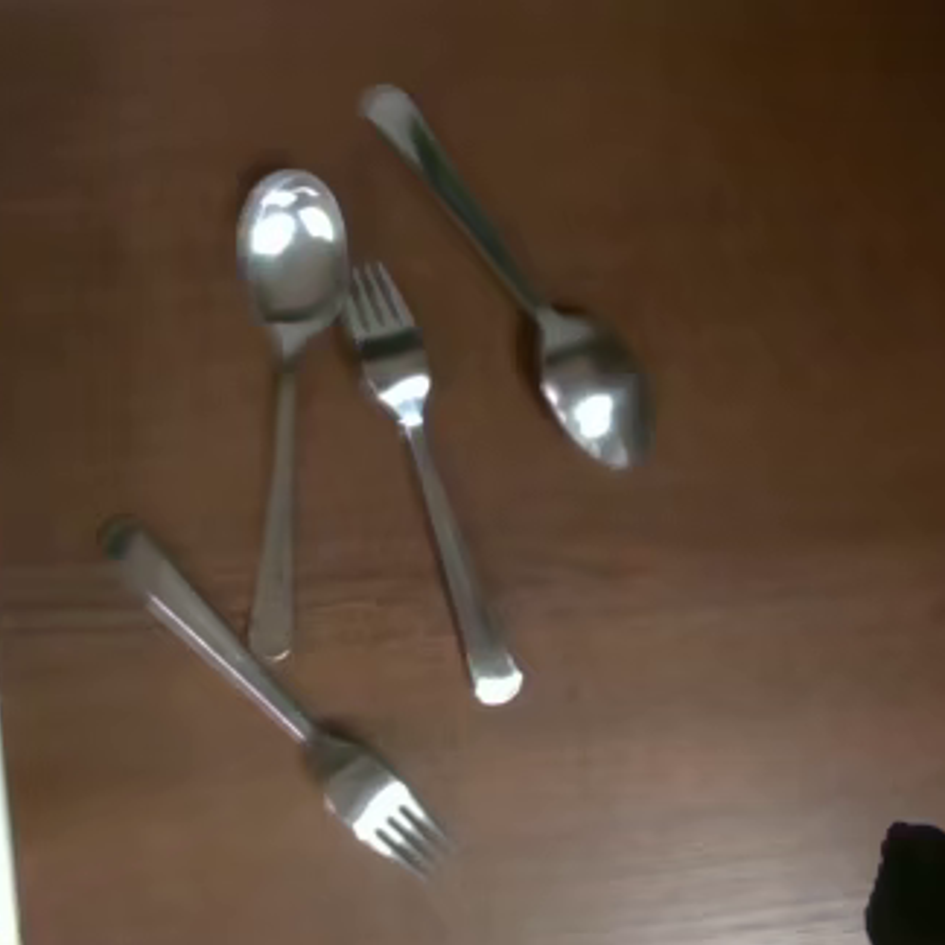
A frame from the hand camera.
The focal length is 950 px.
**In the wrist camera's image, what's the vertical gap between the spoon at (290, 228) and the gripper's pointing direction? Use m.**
Move 0.017 meters up.

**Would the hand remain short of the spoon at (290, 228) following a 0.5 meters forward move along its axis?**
no

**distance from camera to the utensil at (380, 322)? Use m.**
Around 0.410 meters.

